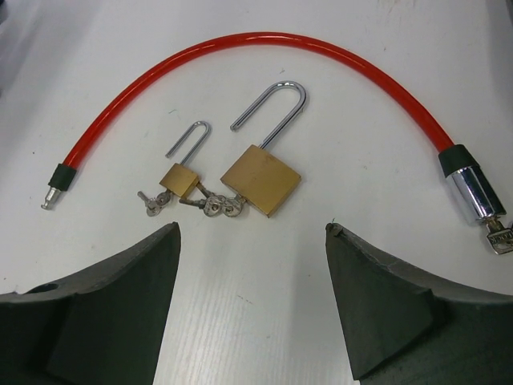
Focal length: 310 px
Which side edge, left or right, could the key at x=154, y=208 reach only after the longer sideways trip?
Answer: Right.
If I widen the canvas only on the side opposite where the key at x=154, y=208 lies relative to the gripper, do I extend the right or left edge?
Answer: Right.
